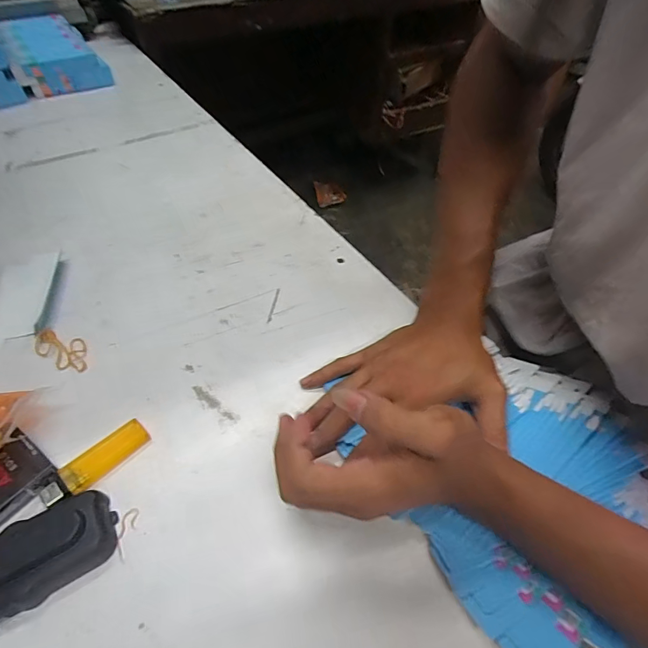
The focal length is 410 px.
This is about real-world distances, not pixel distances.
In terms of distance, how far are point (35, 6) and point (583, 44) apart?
40.69 inches

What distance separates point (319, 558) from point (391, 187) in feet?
5.501

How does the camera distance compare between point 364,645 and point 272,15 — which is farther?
point 272,15

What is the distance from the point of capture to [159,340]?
1.333 feet

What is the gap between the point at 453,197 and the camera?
0.355 m

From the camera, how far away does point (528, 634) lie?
0.822ft

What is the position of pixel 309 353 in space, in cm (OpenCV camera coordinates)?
(-1.4, 2.9, 39.6)

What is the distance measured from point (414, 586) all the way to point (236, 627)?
11.8cm

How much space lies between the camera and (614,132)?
251mm

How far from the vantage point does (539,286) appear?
401 mm

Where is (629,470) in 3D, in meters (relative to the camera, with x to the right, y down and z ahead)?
(0.225, 0.108, 0.302)

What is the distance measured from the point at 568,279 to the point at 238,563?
1.035 feet

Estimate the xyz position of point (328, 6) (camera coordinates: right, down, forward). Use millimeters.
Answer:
(12, -854, 1104)

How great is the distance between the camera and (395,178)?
5.996ft

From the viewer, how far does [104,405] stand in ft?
1.175

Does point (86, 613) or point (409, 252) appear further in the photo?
point (409, 252)

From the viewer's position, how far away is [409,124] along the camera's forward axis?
4.834 ft

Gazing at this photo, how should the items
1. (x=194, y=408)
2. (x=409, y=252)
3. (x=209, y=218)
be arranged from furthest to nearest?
1. (x=409, y=252)
2. (x=209, y=218)
3. (x=194, y=408)

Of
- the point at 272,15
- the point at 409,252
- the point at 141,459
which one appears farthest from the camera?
the point at 409,252

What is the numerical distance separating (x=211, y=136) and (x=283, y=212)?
0.250 meters

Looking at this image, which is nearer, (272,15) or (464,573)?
(464,573)

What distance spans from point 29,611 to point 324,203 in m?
1.580

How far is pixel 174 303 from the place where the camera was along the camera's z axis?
44.1 cm
